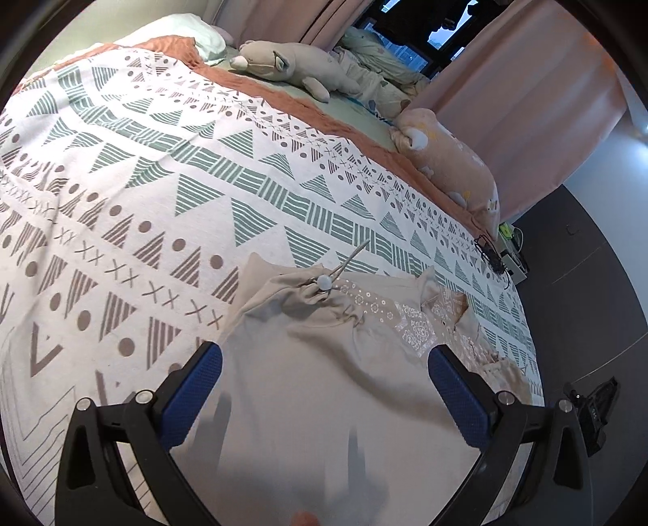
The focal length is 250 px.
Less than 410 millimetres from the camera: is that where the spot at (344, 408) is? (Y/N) Y.
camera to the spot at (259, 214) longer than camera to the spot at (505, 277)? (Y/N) N.
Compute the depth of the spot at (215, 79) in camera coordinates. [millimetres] 492 millimetres.
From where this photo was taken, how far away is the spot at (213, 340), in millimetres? 198 millimetres.
